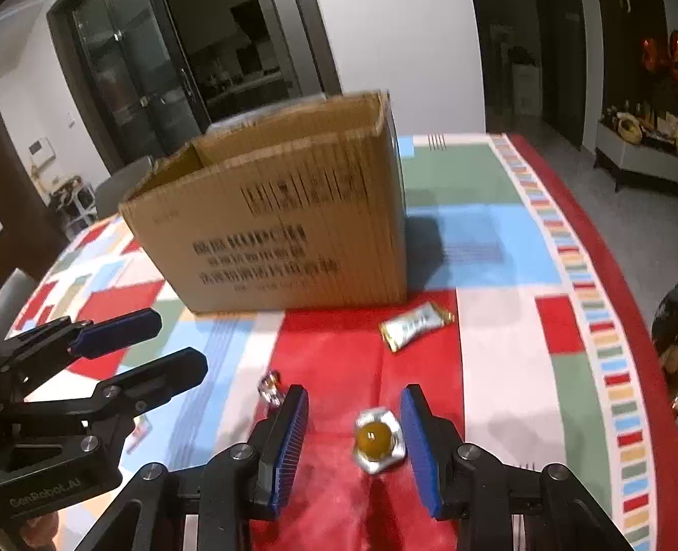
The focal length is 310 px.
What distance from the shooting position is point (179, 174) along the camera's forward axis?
306mm

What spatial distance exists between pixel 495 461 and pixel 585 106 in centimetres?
282.3

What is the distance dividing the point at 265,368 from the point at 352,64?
126.6cm

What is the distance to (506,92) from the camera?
8.105 feet

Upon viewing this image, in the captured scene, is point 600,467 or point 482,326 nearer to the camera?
point 600,467

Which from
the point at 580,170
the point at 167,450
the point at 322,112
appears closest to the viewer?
the point at 167,450

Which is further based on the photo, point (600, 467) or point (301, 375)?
point (301, 375)

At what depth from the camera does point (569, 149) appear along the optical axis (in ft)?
6.27

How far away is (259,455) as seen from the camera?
0.247 feet

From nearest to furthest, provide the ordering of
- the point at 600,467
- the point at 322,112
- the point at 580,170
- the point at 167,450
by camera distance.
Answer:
1. the point at 600,467
2. the point at 167,450
3. the point at 322,112
4. the point at 580,170

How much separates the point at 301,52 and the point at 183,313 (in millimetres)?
1388

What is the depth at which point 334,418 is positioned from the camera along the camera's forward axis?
0.21 meters

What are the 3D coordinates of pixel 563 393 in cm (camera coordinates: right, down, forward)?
(15.9, 8.0, 16.7)

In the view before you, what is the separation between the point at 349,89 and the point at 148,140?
4.175 feet

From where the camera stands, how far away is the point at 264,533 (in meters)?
0.15

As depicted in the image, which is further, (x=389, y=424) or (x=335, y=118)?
(x=335, y=118)

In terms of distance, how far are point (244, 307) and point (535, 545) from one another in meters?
0.29

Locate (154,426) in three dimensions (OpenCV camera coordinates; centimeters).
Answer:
(-17.7, 13.6, 23.1)

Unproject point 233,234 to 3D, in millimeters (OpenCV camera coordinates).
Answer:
(-80, -32, 227)

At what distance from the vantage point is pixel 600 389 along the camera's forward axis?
15.7cm

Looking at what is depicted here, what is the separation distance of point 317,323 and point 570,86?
2.99m

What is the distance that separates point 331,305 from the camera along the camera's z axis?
0.898ft

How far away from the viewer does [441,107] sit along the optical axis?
44.80 inches
